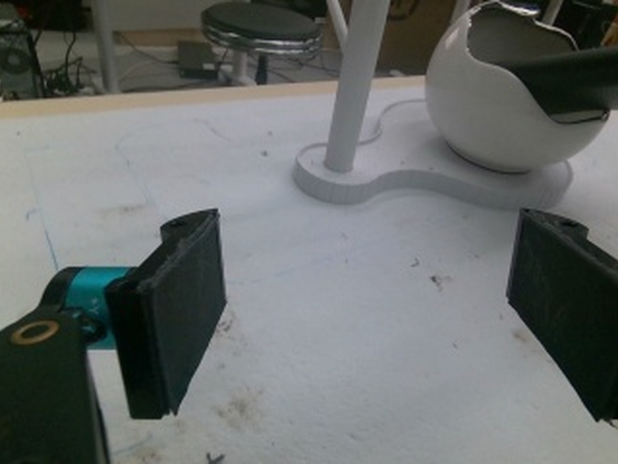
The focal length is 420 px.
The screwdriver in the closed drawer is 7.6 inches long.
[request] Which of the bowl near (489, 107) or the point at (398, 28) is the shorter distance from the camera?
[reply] The bowl near (489, 107).
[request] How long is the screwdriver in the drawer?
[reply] The screwdriver is 7.6 inches long.
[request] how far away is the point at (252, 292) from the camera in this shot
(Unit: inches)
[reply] 8.1 in.
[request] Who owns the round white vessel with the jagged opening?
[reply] Can't tell from the photo
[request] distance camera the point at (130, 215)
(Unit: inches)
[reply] 9.4 in.
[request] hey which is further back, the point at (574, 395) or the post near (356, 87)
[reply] The post near (356, 87).
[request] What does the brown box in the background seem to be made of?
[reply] Cardboard
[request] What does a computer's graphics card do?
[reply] It produces the images that are shown on the screen.
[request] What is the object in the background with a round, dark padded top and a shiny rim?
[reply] A stool
